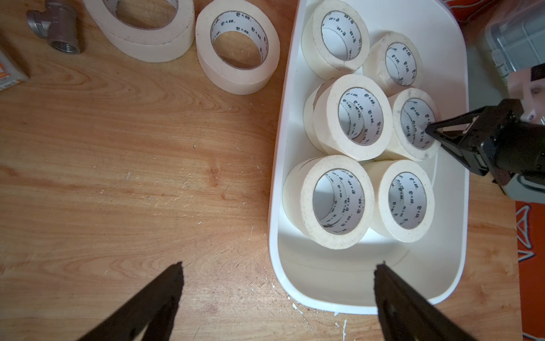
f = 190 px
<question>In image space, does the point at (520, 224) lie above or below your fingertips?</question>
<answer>above</answer>
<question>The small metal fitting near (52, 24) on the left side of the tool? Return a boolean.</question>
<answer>true</answer>
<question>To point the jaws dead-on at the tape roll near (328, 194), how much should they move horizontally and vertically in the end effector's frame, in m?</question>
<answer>right 0.091 and down 0.101</answer>
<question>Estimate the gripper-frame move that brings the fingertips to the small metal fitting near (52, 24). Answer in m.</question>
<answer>left 0.246, up 0.123 and forward 0.191</answer>
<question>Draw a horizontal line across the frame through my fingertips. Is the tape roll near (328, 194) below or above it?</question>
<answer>above</answer>
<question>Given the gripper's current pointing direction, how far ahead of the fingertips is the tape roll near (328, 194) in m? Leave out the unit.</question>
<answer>0.208</answer>
